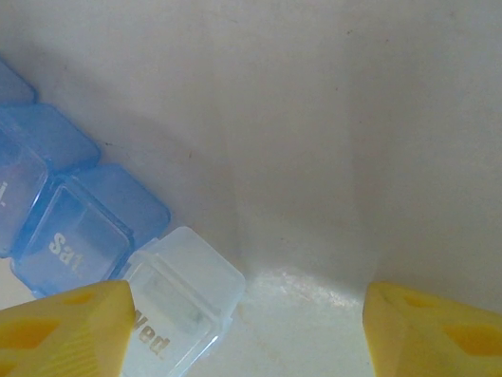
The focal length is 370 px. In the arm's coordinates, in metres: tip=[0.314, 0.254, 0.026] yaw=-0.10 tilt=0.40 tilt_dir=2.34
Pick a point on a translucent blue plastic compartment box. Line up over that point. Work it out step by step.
Translucent blue plastic compartment box: pixel (14, 148)
Going straight down, the gripper lands at: (260, 275)
Error right in the image ~ -0.061 m
Error up in the image ~ 0.037 m
Image right, in the arm's axes = (cos(yaw), sin(yaw)) = (cos(-0.10), sin(-0.10)) = (0.995, -0.100)
Image up, in the arm's axes = (-sin(yaw), cos(yaw)) = (0.100, 0.995)
Move = error right * image right + error up * image up = -0.061 * (0.995, -0.100) + 0.037 * (0.100, 0.995) = (-0.057, 0.043) m
Goal = tip + move = (0.314, 0.254) + (-0.057, 0.043) = (0.257, 0.297) m
Length of the move = sqrt((-0.057)**2 + 0.043**2) = 0.071 m
Lined up already (within 0.02 m)? 0.071 >= 0.02, so no
